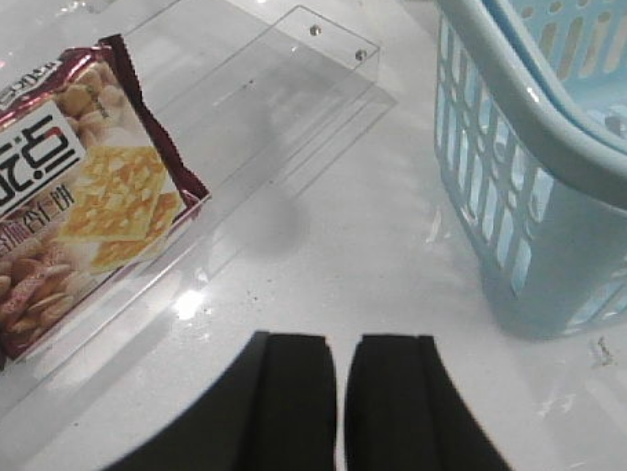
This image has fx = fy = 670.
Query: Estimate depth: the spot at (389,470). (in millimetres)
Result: I'd estimate 79 mm.
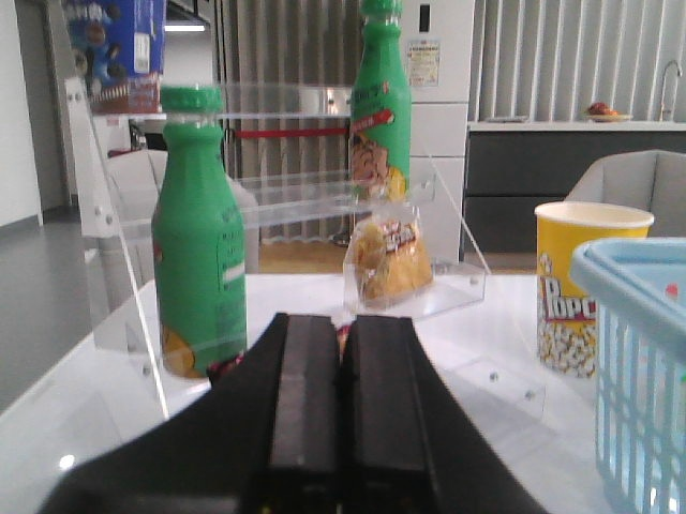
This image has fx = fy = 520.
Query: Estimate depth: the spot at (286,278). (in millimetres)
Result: I'd estimate 929 mm.
